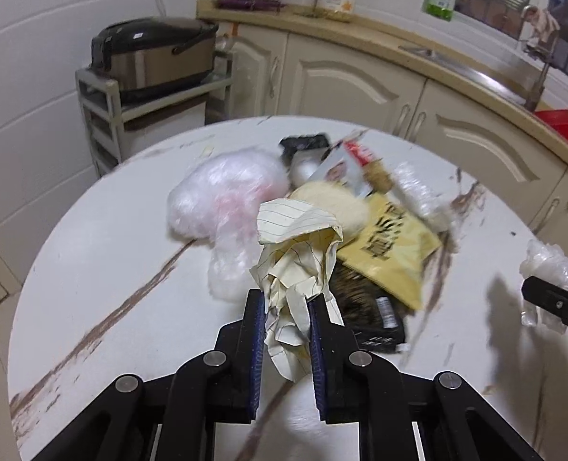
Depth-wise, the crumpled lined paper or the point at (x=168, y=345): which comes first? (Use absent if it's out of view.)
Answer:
the crumpled lined paper
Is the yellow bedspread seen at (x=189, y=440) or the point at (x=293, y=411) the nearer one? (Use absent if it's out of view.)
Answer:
absent
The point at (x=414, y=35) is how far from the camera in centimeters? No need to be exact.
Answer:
105cm
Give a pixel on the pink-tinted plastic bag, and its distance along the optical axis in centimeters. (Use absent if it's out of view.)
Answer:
(x=221, y=199), 26cm
